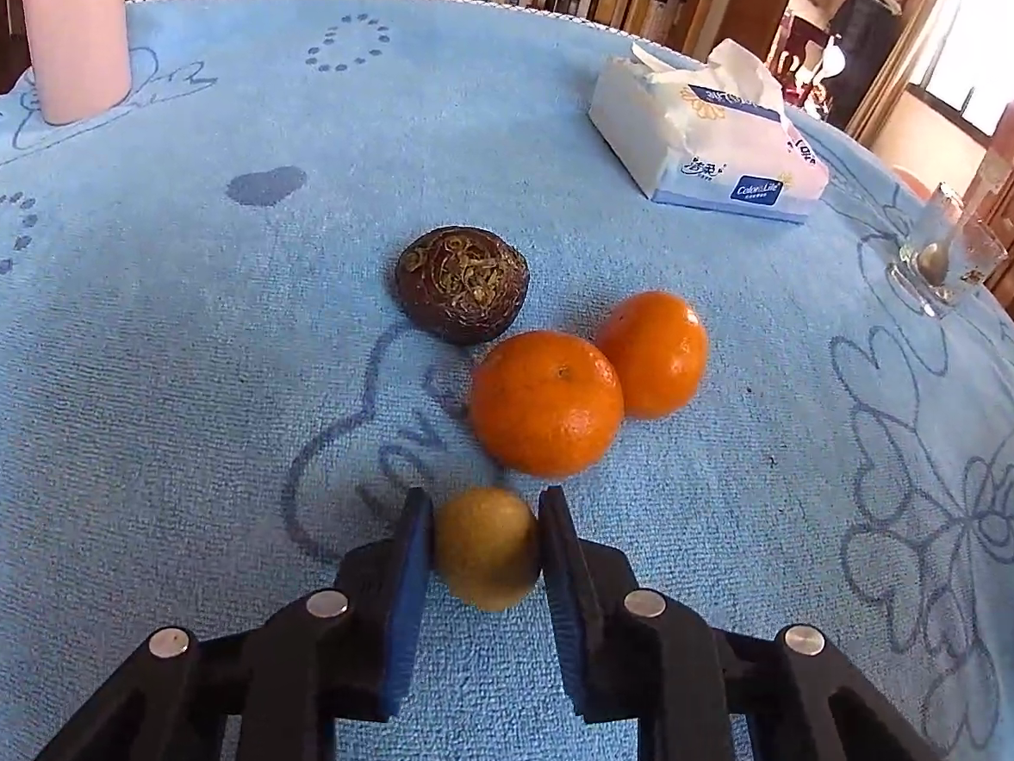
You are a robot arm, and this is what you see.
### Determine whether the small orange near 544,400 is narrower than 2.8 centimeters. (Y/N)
N.

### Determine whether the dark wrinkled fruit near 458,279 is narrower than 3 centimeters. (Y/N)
N.

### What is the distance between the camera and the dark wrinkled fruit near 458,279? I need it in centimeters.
It's about 15.4 centimeters away.

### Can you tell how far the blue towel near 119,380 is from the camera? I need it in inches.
It's about 5.0 inches away.

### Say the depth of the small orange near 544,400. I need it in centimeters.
Roughly 12.5 centimeters.

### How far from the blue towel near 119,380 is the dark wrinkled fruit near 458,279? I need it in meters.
I'd say 0.106 meters.

